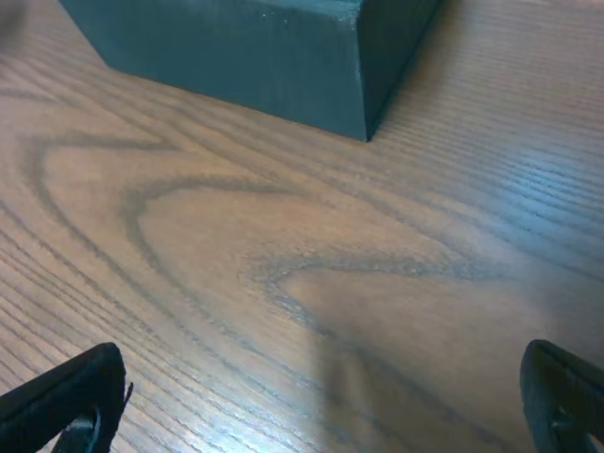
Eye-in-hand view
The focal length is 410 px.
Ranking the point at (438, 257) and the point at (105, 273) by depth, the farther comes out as the point at (105, 273).
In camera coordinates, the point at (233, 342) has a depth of 188 mm.
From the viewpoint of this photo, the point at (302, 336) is 183 mm away.
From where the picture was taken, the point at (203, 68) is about 237 mm away.
